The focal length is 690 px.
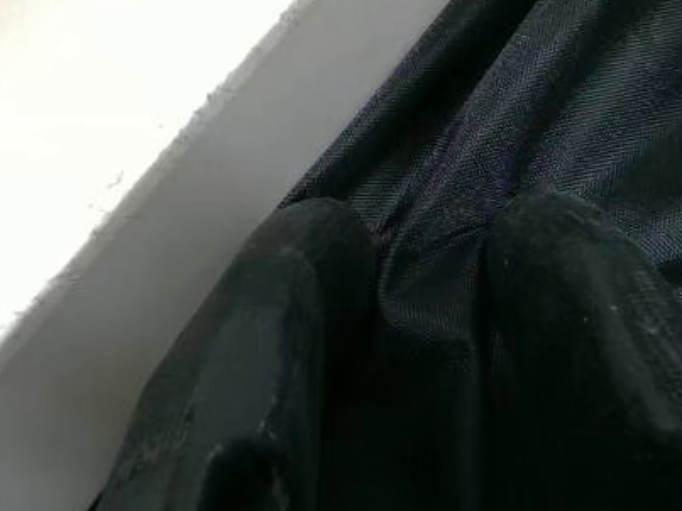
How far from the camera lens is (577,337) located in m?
0.069

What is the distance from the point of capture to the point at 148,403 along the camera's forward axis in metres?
0.065

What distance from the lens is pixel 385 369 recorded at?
10.2 cm

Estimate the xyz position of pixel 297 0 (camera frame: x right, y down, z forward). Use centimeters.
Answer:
(-0.5, -3.1, 8.0)

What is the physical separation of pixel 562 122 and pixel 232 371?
67mm

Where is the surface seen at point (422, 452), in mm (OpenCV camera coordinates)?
(11, 27, 97)

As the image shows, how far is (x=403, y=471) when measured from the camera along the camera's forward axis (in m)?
0.096

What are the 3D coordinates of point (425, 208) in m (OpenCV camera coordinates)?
(0.013, -0.007, 0.103)

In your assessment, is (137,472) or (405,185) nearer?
(137,472)

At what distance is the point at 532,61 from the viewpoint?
10.3cm

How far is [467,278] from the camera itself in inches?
3.94

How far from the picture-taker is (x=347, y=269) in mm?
87

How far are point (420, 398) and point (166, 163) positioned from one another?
5.0 cm

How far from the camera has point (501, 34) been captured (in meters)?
0.106

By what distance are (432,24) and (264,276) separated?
0.056 meters

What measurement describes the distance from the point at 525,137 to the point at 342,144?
0.028 m

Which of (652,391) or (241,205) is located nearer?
(652,391)

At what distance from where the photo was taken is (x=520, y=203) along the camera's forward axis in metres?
0.087

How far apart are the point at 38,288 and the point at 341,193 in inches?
1.88
